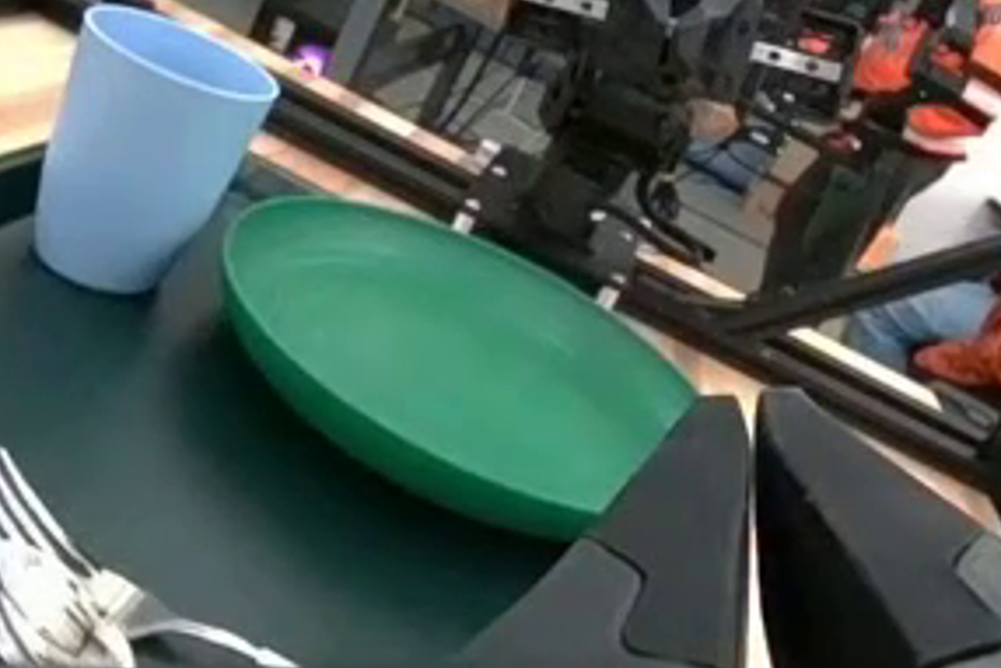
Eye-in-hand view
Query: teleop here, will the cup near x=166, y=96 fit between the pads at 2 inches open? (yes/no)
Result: no
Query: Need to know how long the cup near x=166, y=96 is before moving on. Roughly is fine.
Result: 4 inches
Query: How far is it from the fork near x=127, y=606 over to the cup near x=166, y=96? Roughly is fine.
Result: 8 inches
